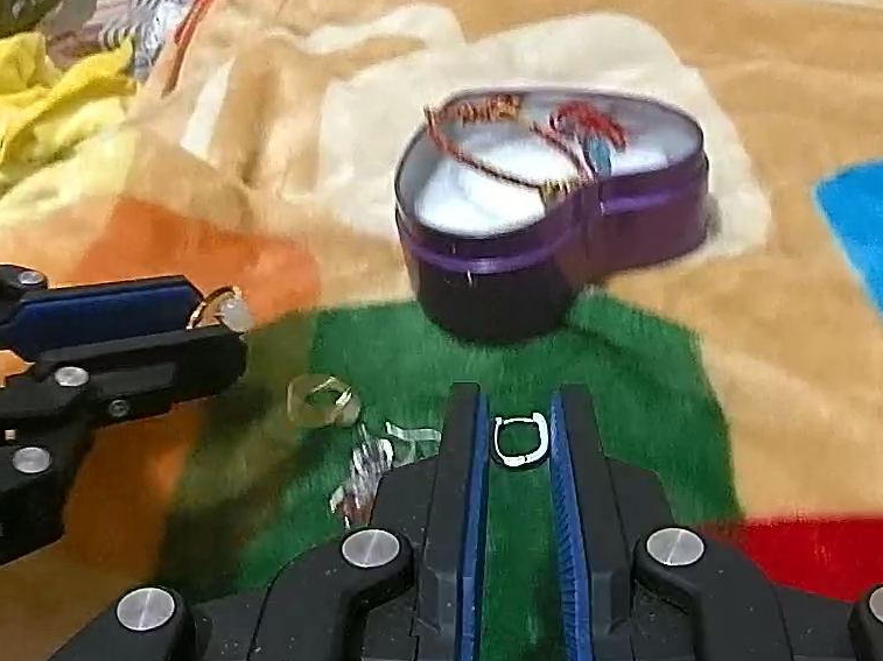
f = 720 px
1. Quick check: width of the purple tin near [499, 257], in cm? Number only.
9.8
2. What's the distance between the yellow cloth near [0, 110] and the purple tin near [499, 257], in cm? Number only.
63.9
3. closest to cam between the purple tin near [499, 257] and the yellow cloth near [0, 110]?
purple tin
